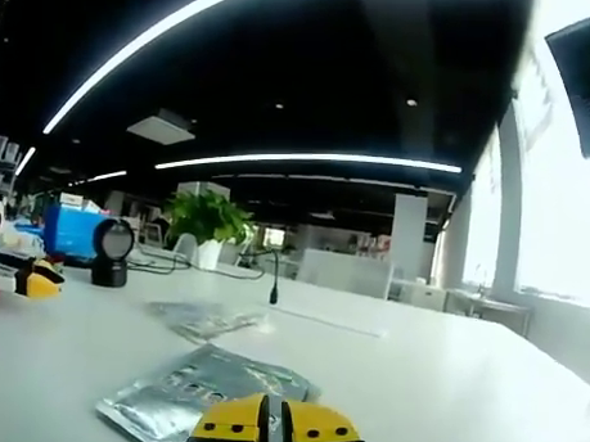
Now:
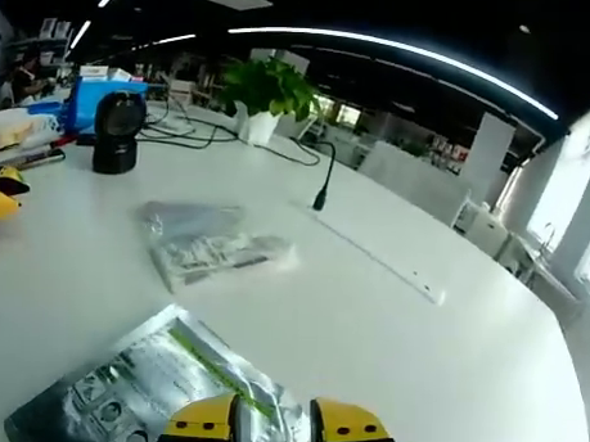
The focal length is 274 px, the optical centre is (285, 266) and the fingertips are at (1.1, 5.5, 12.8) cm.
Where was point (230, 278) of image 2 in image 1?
[231, 338]
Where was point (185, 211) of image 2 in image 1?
[182, 305]
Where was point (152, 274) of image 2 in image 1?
[178, 336]
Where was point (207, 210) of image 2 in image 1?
[199, 304]
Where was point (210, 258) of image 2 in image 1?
[216, 326]
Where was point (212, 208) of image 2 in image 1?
[202, 304]
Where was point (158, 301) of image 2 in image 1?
[191, 347]
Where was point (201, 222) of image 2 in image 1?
[197, 311]
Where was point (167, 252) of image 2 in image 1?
[184, 324]
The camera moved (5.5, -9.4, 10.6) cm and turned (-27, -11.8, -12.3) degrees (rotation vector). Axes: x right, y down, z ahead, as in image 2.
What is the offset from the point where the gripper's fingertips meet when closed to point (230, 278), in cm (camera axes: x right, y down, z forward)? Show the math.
Same point in image 1: (231, 338)
Lens distortion: small
Without the rotation = (231, 338) rotated by (27, 11.8, 12.3) degrees = (289, 200)
Disparity in y = 200 - 278 = -78 px
Pixels from centre = 200 - 266 = -66 px
Depth = (focal length * move down - pixels from centre * move ahead) / disparity = (274 * (-9.4) - (-66) * 10.6) / (-78) = (-2575.6 - (-699.6)) / (-78) = -1876 / (-78) = 24.1 cm
Right of the camera = (x - centre x) * depth / focal length = (230 - 285) * 24.1 / 274 = -4.8 cm
Down from the camera = (y - centre y) * depth / focal length = (278 - 266) * 24.1 / 274 = 1.1 cm
From the fingertips = (right, down, depth) - fingertips = (-4.8, 1.1, 24.1) - (1.1, 5.5, 12.8) = (-5.9, -4.4, 11.3) cm
Would the fingertips close on that exact spot? no
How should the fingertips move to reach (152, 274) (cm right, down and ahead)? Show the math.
Same point in image 1: (178, 336)
Lens distortion: small
Without the rotation = (178, 336) rotated by (27, 11.8, 12.3) degrees = (241, 187)
Disparity in x = 241 - 152 = 89 px
Pixels from centre = 241 - 285 = -44 px
Depth = (focal length * move right - pixels from centre * move ahead) / disparity = (274 * 5.5 - (-44) * 10.6) / 89 = (1507 - (-466.4)) / 89 = 1973.4 / 89 = 22.2 cm
Right of the camera: about -11.9 cm
Down from the camera: about 0.7 cm
From the fingertips = (right, down, depth) - fingertips = (-11.9, 0.7, 22.2) - (1.1, 5.5, 12.8) = (-13.0, -4.8, 9.4) cm
Would the fingertips close on that exact spot? no
